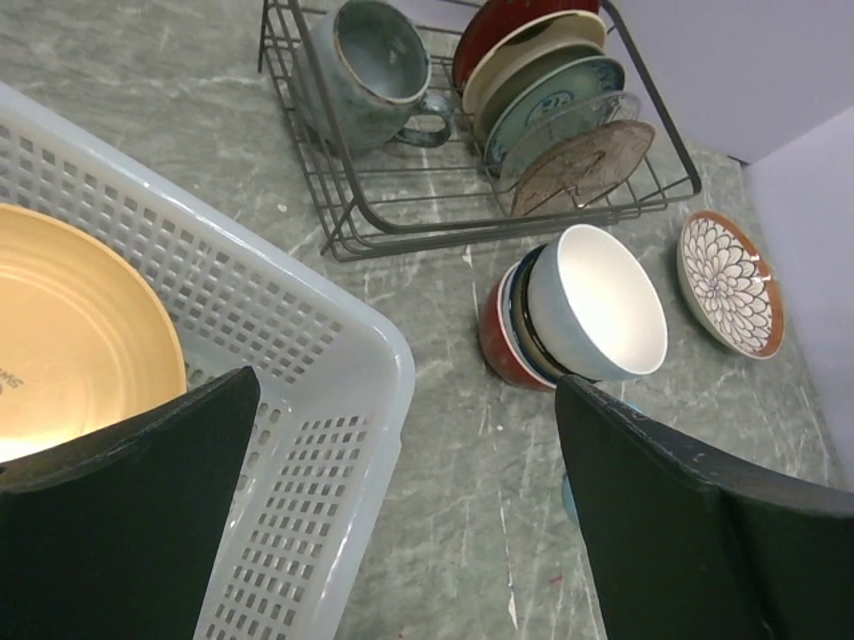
In a right-to-left scan of the image, is the tan plate located at (589, 166) met after or before the midpoint? before
Which side edge of the image, left or right, would the tan plate located at (589, 166) reach first if pushed sideways along the shortest route out? right
